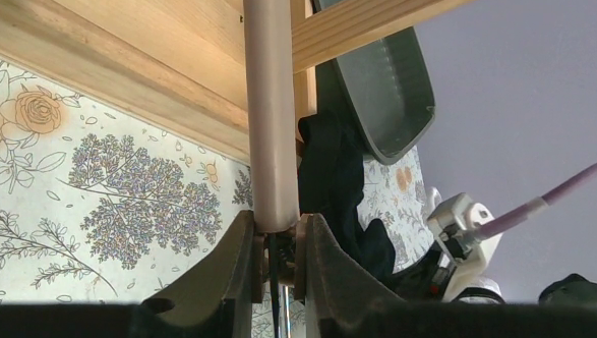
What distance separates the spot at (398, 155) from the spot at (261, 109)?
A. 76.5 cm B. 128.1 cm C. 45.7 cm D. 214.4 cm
C. 45.7 cm
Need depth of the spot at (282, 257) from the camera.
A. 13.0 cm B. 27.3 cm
A. 13.0 cm
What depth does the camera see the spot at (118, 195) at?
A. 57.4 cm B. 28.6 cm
B. 28.6 cm
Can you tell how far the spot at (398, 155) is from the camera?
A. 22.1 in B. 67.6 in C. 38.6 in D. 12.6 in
A. 22.1 in
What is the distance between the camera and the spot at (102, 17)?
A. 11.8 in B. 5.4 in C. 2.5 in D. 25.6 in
A. 11.8 in
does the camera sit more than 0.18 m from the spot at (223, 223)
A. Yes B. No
A. Yes
